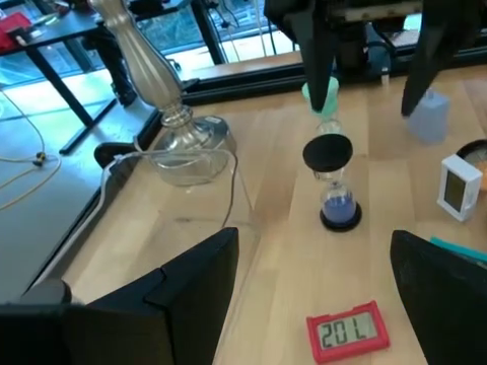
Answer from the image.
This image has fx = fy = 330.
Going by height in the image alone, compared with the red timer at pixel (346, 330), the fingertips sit higher.
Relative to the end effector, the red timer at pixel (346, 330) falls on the right.
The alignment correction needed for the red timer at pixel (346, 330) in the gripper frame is 0.042 m to the right and 0.151 m down.
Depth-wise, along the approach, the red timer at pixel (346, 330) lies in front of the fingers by 0.119 m.
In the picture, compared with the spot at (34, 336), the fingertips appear higher.
